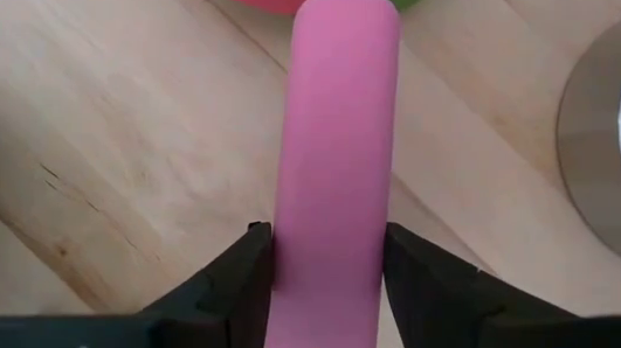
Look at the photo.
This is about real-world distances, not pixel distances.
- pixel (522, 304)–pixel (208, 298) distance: 52 mm
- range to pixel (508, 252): 171 mm
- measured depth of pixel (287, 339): 98 mm
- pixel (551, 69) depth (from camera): 175 mm
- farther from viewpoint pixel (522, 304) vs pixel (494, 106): Pixel (494, 106)
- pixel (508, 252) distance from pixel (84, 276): 190 mm
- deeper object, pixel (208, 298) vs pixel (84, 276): Pixel (84, 276)
